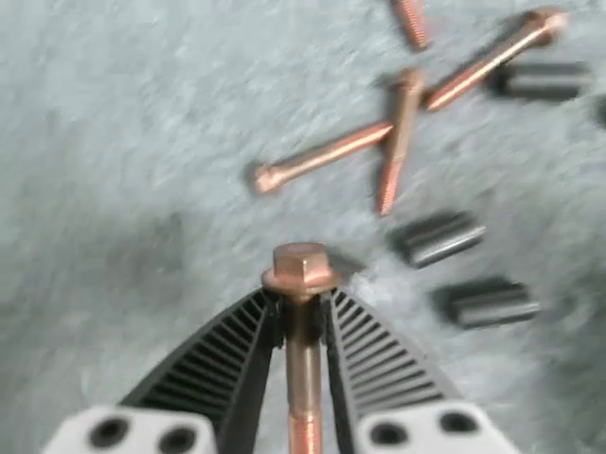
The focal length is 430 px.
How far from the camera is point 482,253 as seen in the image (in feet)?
0.699

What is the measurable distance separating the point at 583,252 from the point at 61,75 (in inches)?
11.58

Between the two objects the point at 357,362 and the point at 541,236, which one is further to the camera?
the point at 541,236

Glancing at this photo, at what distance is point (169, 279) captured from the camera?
0.744 feet

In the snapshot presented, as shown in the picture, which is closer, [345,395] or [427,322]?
[345,395]

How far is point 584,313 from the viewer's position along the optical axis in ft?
0.676

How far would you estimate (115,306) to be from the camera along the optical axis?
0.228m

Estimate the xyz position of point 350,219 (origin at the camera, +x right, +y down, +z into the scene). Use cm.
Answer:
(2.5, -0.4, 22.0)

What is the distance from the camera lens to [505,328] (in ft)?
0.684

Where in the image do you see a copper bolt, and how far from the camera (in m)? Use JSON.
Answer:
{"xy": [301, 274], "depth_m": 0.120}

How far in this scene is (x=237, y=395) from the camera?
85 millimetres

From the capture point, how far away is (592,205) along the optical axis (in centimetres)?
21.1

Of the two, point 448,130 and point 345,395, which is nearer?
point 345,395

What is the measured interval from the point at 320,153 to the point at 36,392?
19.7 centimetres

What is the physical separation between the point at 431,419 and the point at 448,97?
7.23 inches

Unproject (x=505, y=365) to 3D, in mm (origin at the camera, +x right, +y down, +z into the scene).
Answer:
(98, 67, 207)

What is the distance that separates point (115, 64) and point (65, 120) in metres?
0.042

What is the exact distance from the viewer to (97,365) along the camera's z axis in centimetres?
22.7
